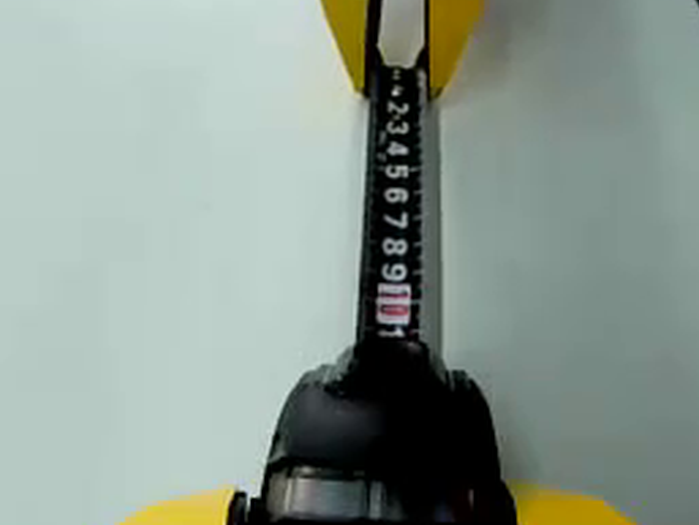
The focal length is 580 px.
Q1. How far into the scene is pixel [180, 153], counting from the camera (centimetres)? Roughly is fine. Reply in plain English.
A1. It's 23 cm away.

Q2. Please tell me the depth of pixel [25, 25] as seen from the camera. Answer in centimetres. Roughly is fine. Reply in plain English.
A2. It's about 29 cm away.

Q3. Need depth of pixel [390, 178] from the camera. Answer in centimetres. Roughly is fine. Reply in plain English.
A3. Its depth is about 21 cm.

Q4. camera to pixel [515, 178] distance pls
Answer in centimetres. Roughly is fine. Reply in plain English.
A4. Estimated at 21 cm.

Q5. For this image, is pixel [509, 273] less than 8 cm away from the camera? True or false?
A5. false

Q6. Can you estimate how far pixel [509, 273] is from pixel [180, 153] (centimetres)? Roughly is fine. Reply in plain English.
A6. ~14 cm

